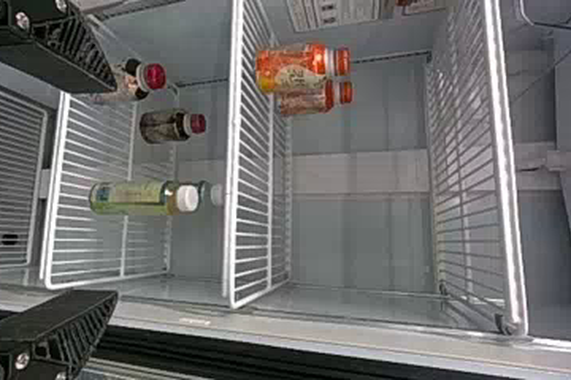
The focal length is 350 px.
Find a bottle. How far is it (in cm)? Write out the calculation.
Position in the image: (160, 197)
Opposite edges: (143, 182), (143, 214)
Size in the image = 214 - 182 = 32 px
Physical size ~ 5.0 cm
Distance from the camera = focal length * physical size / size in the image = 350 * 5.0 / 32 = 54.7 cm
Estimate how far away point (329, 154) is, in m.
0.725
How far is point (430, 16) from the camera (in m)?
0.566
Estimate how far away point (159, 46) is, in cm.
68.3
